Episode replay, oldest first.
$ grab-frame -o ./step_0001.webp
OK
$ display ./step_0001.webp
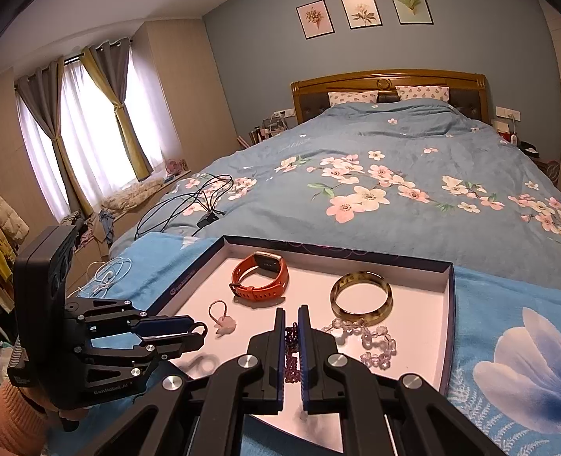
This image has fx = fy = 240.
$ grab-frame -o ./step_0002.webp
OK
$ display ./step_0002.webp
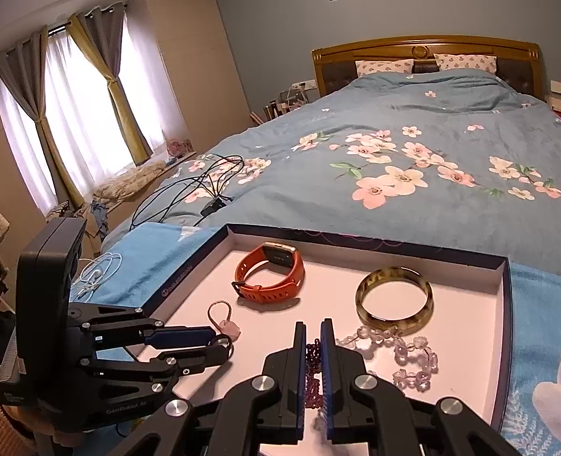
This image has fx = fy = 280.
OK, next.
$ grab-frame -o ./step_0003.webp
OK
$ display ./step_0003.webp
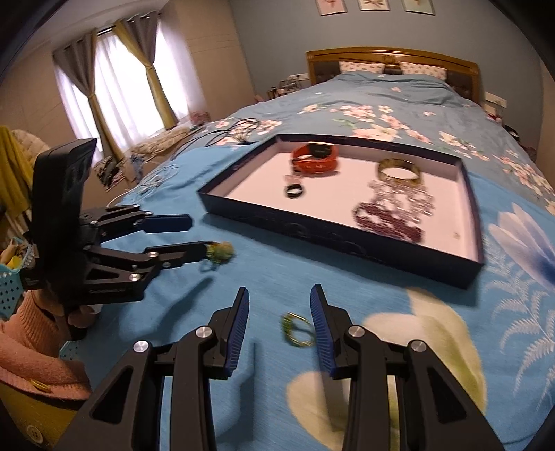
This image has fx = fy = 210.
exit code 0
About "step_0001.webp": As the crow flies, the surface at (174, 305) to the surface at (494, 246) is 53.3 centimetres.
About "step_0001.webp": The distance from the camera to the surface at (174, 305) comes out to 27.1 centimetres.
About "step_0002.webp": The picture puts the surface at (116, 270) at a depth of 39.9 centimetres.
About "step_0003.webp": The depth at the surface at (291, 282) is 16.3 centimetres.
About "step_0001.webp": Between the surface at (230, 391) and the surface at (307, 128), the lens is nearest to the surface at (230, 391).
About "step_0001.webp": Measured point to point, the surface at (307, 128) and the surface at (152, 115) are 186.7 centimetres apart.
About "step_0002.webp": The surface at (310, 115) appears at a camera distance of 128.8 centimetres.
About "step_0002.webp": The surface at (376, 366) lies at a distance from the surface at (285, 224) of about 35.3 centimetres.
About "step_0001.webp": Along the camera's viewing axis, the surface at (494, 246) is 31.3 centimetres out.
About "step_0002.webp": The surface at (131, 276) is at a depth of 35.9 centimetres.
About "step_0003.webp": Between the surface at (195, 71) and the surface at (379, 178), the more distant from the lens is the surface at (195, 71).
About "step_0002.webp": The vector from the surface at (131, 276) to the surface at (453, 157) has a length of 74.1 centimetres.
